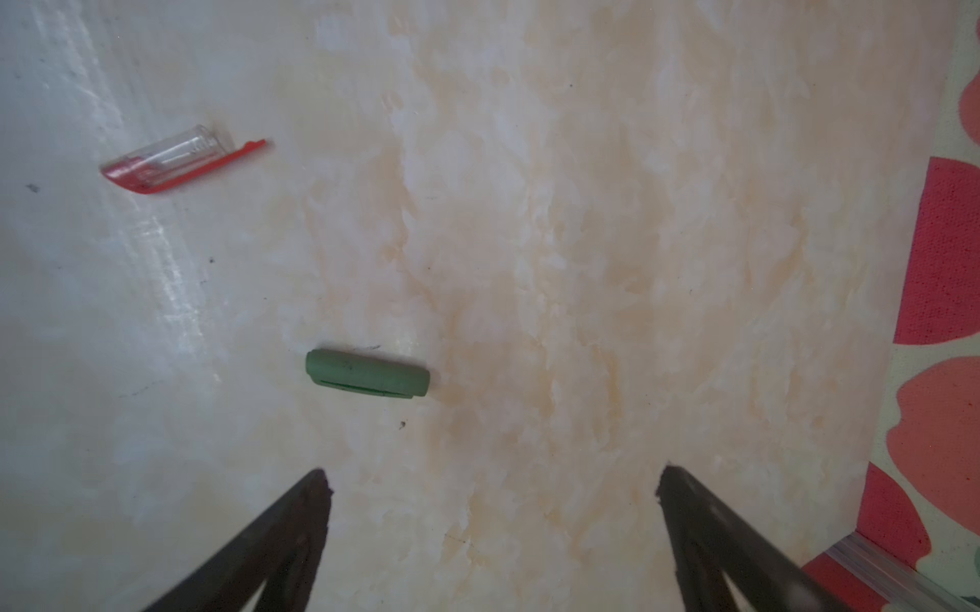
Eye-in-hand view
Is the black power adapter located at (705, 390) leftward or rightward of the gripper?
Not visible.
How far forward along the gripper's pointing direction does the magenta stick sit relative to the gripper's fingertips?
No magenta stick visible.
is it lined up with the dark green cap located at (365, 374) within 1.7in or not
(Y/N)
N.
